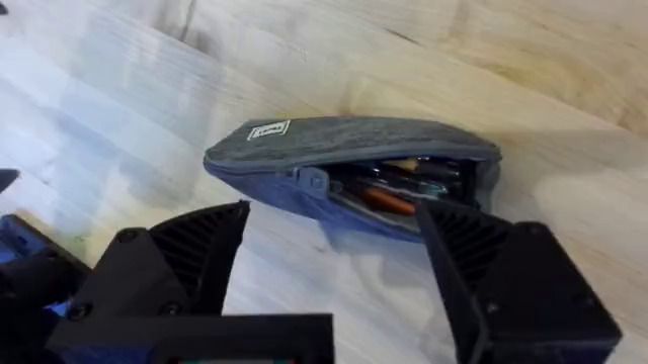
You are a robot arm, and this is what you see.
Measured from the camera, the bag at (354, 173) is 0.304 m away.
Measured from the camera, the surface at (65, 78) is 0.435 m away.
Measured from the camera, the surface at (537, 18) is 0.296 m away.
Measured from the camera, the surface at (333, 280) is 0.357 m away.
